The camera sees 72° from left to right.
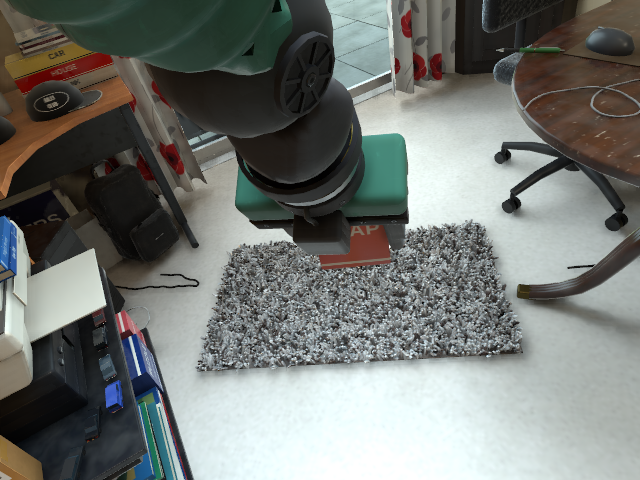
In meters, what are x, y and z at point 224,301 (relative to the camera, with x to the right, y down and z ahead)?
(-0.349, 0.225, 1.600)

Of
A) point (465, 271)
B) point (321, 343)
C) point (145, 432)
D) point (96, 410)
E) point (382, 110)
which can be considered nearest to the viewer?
point (96, 410)

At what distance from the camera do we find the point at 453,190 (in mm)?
1845

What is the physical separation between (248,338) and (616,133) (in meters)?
1.13

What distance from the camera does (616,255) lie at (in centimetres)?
116.4

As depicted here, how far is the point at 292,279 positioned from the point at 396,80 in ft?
4.93

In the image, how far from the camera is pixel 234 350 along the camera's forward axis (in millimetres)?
1416

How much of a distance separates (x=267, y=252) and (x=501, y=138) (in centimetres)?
123.4

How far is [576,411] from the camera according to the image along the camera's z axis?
1.10 metres

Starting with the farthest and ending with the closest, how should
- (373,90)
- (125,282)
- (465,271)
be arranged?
(373,90) → (125,282) → (465,271)

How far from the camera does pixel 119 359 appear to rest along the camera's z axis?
3.278 feet

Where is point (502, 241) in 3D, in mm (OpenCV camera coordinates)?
(657, 5, 1577)

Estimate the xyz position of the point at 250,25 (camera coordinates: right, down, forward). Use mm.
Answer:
(-19, -60, 122)

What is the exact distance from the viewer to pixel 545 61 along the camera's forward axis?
3.033 feet

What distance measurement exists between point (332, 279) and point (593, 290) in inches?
32.72

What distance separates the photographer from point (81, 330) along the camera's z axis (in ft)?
3.58

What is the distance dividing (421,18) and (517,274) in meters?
1.52

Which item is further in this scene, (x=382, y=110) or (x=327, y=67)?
(x=382, y=110)

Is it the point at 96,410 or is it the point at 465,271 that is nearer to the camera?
the point at 96,410

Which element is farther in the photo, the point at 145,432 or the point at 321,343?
the point at 321,343

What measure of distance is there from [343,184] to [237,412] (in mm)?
1182

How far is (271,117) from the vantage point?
15.9 cm

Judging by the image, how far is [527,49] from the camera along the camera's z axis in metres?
0.97
